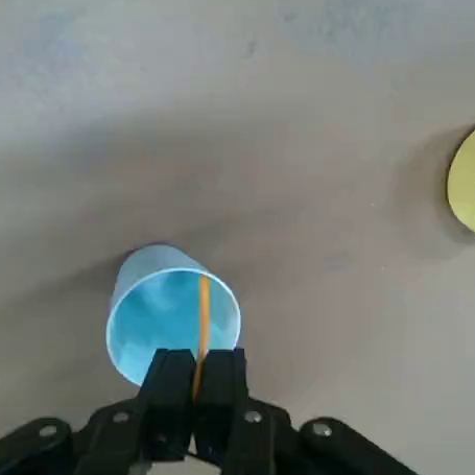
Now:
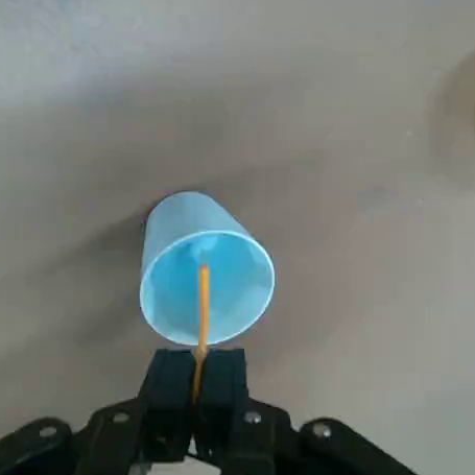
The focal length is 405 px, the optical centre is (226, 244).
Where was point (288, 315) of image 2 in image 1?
[251, 369]
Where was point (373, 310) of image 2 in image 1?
[333, 369]
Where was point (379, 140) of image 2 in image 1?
[344, 209]
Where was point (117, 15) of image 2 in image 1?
[109, 81]
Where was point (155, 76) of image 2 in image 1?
[139, 137]
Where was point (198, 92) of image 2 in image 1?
[178, 154]
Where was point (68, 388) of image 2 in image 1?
hidden
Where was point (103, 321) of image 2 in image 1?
[67, 363]
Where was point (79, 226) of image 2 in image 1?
[53, 268]
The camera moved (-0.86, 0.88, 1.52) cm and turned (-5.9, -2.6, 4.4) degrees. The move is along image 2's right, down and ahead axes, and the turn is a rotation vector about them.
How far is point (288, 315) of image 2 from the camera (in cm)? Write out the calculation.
Match in image 1: (251, 369)
Lens distortion: small
With the camera's turn undone = (251, 369) rotated by (5.9, 2.6, -4.4) degrees = (276, 322)
Parallax in x = 276 - 288 = -12 px
Pixels from centre = 276 - 226 = 50 px
Depth = (focal length * move right - pixels from centre * move ahead) / parallax = (405 * (-0.86) - 50 * 1.52) / (-12) = (-348.3 - 76) / (-12) = -424.3 / (-12) = 35.4 cm
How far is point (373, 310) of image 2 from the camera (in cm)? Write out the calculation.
Match in image 1: (333, 369)
Lens distortion: small
With the camera's turn undone = (333, 369) rotated by (5.9, 2.6, -4.4) degrees = (358, 317)
Parallax in x = 358 - 373 = -15 px
Pixels from centre = 358 - 226 = 132 px
Depth = (focal length * move right - pixels from centre * move ahead) / parallax = (405 * (-0.86) - 132 * 1.52) / (-15) = (-348.3 - 200.64) / (-15) = -548.94 / (-15) = 36.6 cm
